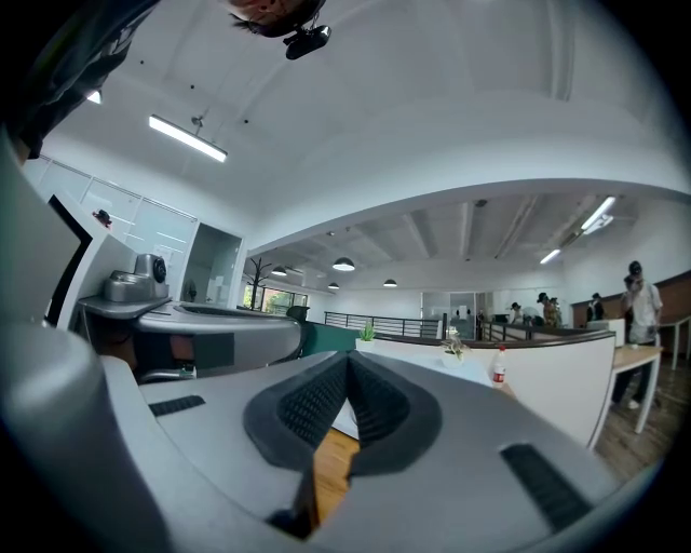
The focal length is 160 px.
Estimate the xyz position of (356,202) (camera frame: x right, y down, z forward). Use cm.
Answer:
(10.2, -78.0, 168.4)

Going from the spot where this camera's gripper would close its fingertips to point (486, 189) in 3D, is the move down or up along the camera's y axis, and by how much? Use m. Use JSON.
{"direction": "up", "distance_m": 0.750}

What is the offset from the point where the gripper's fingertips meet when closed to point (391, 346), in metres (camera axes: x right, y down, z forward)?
(0.298, 0.423, 0.904)

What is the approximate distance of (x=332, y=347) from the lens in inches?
53.33

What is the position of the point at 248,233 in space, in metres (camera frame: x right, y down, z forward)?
(-2.094, -0.862, 3.114)

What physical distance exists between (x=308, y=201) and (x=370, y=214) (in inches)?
43.61

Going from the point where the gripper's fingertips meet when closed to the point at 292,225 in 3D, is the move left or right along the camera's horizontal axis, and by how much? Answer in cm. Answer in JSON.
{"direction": "left", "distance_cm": 83.0}

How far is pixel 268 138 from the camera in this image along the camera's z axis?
2.135 metres

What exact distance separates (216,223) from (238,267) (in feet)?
3.237

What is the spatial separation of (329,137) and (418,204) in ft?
6.465

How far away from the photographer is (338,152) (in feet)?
6.991

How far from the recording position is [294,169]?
2.759 m

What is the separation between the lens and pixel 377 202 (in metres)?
1.527

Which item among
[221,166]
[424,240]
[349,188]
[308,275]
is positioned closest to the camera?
[349,188]

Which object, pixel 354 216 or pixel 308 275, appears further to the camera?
pixel 308 275

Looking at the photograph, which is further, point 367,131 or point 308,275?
point 308,275

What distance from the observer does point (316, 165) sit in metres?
2.377

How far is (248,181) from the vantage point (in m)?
2.922

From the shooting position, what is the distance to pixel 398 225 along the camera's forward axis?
441.0 cm

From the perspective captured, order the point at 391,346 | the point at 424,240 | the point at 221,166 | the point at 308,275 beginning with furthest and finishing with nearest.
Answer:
the point at 308,275
the point at 424,240
the point at 221,166
the point at 391,346

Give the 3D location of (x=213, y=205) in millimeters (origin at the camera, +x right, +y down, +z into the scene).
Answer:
(-2646, -1354, 2545)

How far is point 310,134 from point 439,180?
221.4 cm

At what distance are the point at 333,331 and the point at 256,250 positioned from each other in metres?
2.526

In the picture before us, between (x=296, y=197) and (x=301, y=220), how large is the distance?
0.624 m

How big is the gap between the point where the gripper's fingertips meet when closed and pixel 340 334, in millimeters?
1338

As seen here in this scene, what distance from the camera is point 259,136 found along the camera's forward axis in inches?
81.42

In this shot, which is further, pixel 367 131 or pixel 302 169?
pixel 302 169
